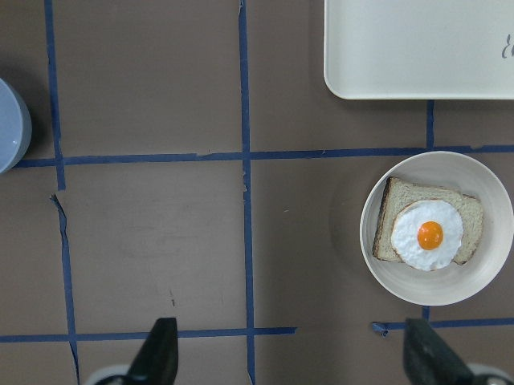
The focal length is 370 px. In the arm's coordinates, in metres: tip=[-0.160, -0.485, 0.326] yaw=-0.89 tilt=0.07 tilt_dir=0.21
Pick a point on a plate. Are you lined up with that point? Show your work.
Plate: pixel (448, 285)
Spot straight below the gripper: (263, 224)
Error right in the image ≈ 0.244 m
Error up in the image ≈ -0.086 m
Image right, in the arm's axes = (cos(yaw), sin(yaw)) = (cos(-0.89), sin(-0.89)) = (0.629, -0.777)
Image up, in the arm's axes = (-sin(yaw), cos(yaw)) = (0.777, 0.629)
Move = error right · image right + error up · image up = 0.244 · (0.629, -0.777) + (-0.086) · (0.777, 0.629) = (0.087, -0.244) m
Goal = tip + move = (-0.160, -0.485) + (0.087, -0.244) = (-0.073, -0.729) m
Length of the move = √(0.087² + (-0.244)²) = 0.259 m
Lined up (within 0.02 m)? 0.259 ≥ 0.02, so no
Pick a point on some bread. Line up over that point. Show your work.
Bread: pixel (400, 192)
Spot straight below the gripper: (263, 224)
Error right in the image ≈ 0.173 m
Error up in the image ≈ 0.039 m
Image right, in the arm's axes = (cos(yaw), sin(yaw)) = (cos(-0.89), sin(-0.89)) = (0.629, -0.777)
Image up, in the arm's axes = (-sin(yaw), cos(yaw)) = (0.777, 0.629)
Move = error right · image right + error up · image up = 0.173 · (0.629, -0.777) + 0.039 · (0.777, 0.629) = (0.139, -0.110) m
Goal = tip + move = (-0.160, -0.485) + (0.139, -0.110) = (-0.021, -0.595) m
Length of the move = √(0.139² + (-0.110)²) = 0.177 m
Lined up before the move (within 0.02 m)? 0.177 ≥ 0.02, so no
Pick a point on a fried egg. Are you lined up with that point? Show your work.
Fried egg: pixel (427, 228)
Spot straight below the gripper: (263, 224)
Error right in the image ≈ 0.205 m
Error up in the image ≈ -0.006 m
Image right, in the arm's axes = (cos(yaw), sin(yaw)) = (cos(-0.89), sin(-0.89)) = (0.629, -0.777)
Image up, in the arm's axes = (-sin(yaw), cos(yaw)) = (0.777, 0.629)
Move = error right · image right + error up · image up = 0.205 · (0.629, -0.777) + (-0.006) · (0.777, 0.629) = (0.124, -0.163) m
Goal = tip + move = (-0.160, -0.485) + (0.124, -0.163) = (-0.036, -0.648) m
Length of the move = √(0.124² + (-0.163)²) = 0.205 m
Lined up (within 0.02 m)? 0.205 ≥ 0.02, so no
